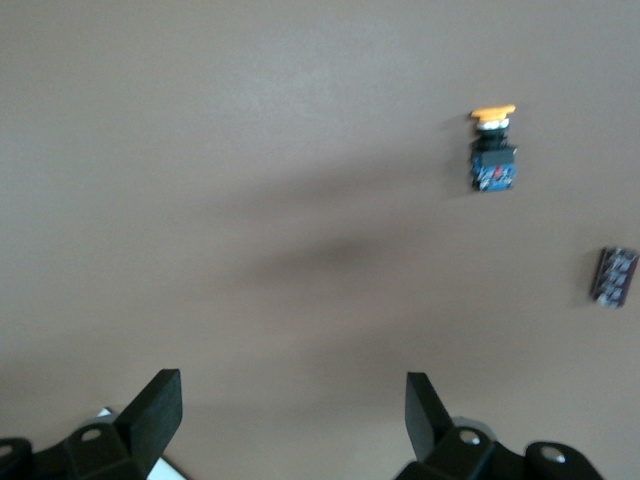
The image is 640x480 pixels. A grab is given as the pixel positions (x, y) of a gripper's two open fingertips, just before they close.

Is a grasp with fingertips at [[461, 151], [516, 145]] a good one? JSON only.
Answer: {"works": true}

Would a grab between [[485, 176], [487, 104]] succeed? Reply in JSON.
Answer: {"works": false, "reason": "finger_hits_object"}

